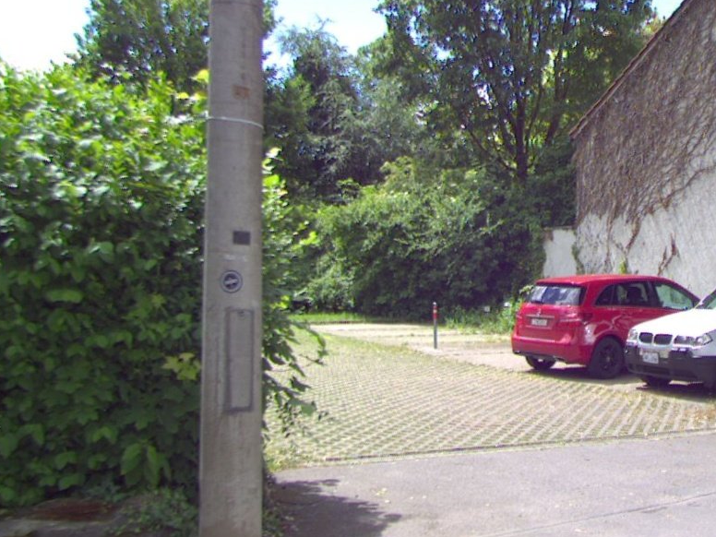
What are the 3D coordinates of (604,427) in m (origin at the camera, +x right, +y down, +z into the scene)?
(2.48, 1.53, 8.89)

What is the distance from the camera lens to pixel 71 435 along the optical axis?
4.85 m

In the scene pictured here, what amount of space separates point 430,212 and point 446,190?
1519 millimetres

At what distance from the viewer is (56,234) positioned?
4.65 meters

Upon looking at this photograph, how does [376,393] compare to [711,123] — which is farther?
[711,123]

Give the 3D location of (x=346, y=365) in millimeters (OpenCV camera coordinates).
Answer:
(-137, 1465, 14447)

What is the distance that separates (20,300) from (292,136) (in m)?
33.1

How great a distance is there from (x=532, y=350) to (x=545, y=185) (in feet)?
47.4

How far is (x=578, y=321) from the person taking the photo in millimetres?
13317

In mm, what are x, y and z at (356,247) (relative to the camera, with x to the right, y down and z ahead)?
(52, -596, 28300)

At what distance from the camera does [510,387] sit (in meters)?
11.8

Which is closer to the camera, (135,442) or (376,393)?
(135,442)

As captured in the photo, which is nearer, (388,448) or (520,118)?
(388,448)

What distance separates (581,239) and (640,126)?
3.55m

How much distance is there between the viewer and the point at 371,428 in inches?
341

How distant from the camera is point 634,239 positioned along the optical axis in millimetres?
22314

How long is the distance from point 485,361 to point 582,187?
10.5 metres

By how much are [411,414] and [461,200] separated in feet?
52.4

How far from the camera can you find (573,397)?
430 inches

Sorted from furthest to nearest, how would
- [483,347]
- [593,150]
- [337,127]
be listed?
[337,127]
[593,150]
[483,347]

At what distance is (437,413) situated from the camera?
951 centimetres

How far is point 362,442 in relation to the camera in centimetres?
807

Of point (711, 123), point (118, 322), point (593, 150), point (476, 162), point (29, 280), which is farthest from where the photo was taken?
point (476, 162)
